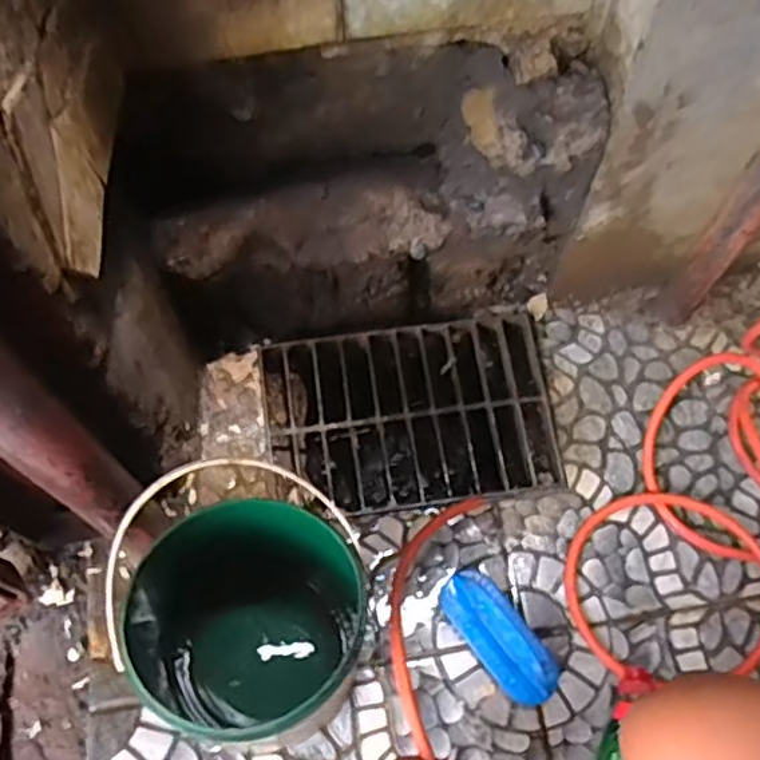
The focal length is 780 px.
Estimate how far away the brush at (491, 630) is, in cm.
72.2
